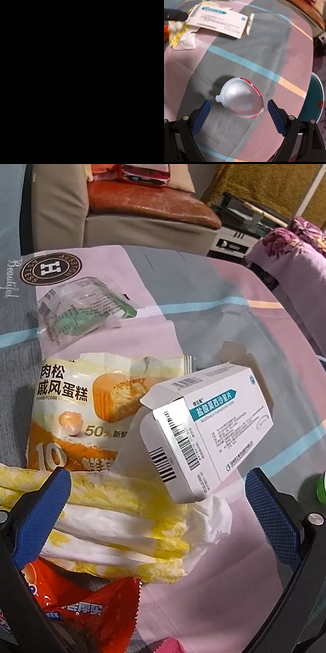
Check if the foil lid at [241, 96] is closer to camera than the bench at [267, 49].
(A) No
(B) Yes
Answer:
B
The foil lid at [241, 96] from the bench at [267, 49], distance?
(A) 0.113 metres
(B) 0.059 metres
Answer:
A
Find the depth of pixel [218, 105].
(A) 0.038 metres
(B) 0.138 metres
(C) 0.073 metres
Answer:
B
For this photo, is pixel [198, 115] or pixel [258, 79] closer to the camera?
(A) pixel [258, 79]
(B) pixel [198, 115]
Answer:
B
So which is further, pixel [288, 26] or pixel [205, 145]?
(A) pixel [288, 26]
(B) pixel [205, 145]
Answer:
A
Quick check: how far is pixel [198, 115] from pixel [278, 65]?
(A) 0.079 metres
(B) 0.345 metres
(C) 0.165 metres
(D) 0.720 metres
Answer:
C
